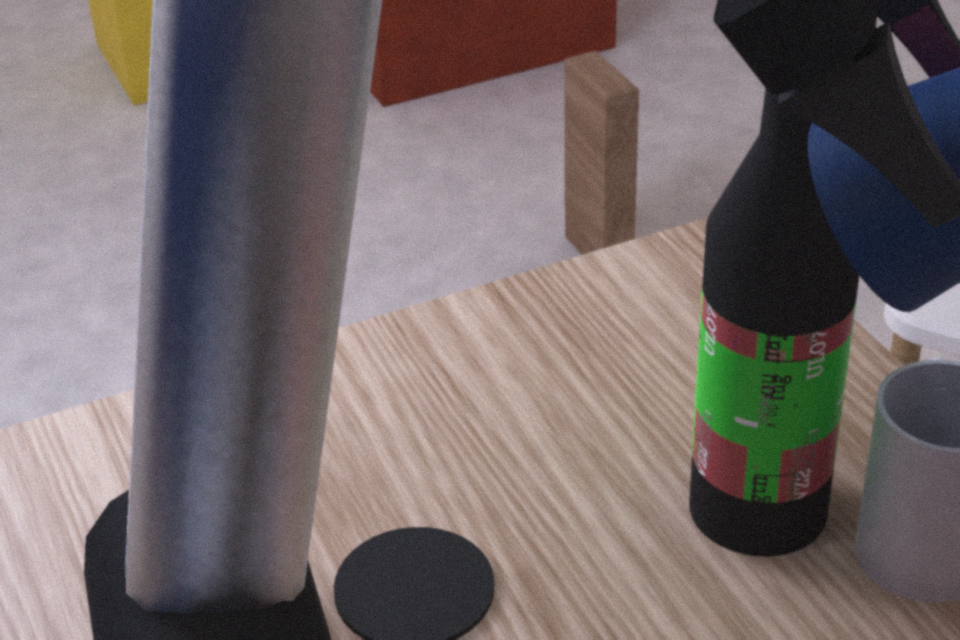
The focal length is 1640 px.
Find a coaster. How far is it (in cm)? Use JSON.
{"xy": [414, 586], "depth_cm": 86.4}
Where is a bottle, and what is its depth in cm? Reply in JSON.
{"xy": [770, 351], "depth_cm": 79.5}
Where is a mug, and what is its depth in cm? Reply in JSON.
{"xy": [914, 484], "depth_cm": 80.7}
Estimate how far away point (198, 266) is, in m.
0.489
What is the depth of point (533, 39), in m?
2.847
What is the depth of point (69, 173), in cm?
266.0
